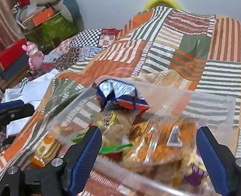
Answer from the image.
> Depth comparison between the point at (x=23, y=52) and the point at (x=232, y=65): which is farther?
the point at (x=23, y=52)
> Depth comparison between the point at (x=127, y=6) and the point at (x=82, y=17): which is farther?
the point at (x=82, y=17)
> Depth comparison between the point at (x=119, y=157) and the point at (x=102, y=65): which is farther?
the point at (x=102, y=65)
> what's the real distance the point at (x=82, y=17) to the point at (x=119, y=157)
approximately 179.4 centimetres
